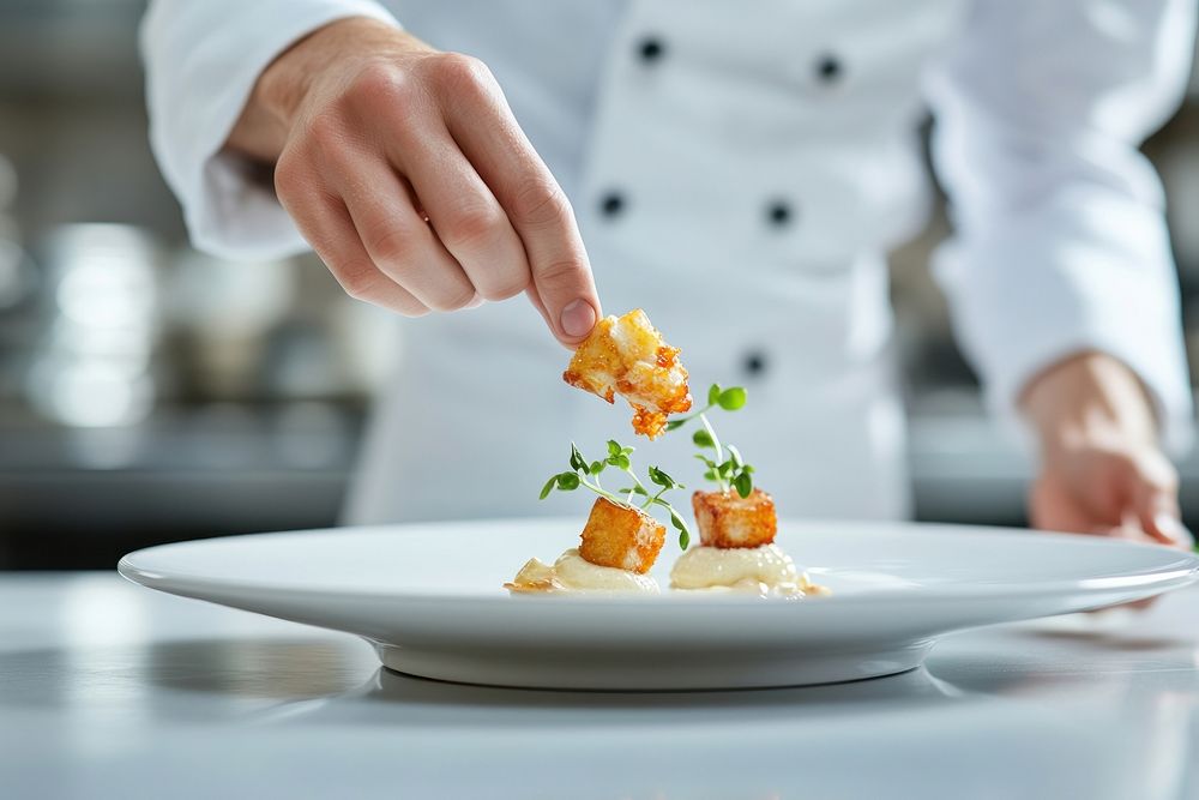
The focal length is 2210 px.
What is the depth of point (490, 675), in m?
0.58
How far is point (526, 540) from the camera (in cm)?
74.8
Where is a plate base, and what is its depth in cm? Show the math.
Location: (650, 668)
Endpoints: (386, 663), (923, 659)
Apparent span = sqrt((923 - 386)^2 + (663 - 659)^2) = 537 px
Physical span ≈ 13.9 cm
Depth = focal length * physical span / apparent span = 2210 * 13.9 / 537 = 57.2 cm
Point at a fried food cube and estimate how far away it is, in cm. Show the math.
Location: (632, 370)
Endpoints: (590, 334), (681, 411)
Apparent span = sqrt((681 - 590)^2 + (411 - 334)^2) = 119 px
Physical span ≈ 3.5 cm
Depth = focal length * physical span / apparent span = 2210 * 3.5 / 119 = 65.0 cm
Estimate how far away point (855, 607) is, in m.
0.52
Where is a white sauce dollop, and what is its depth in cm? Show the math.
Location: (579, 577)
Endpoints: (517, 573), (657, 582)
Apparent span = sqrt((657 - 517)^2 + (582 - 573)^2) = 140 px
Physical span ≈ 4.2 cm
Depth = focal length * physical span / apparent span = 2210 * 4.2 / 140 = 66.3 cm
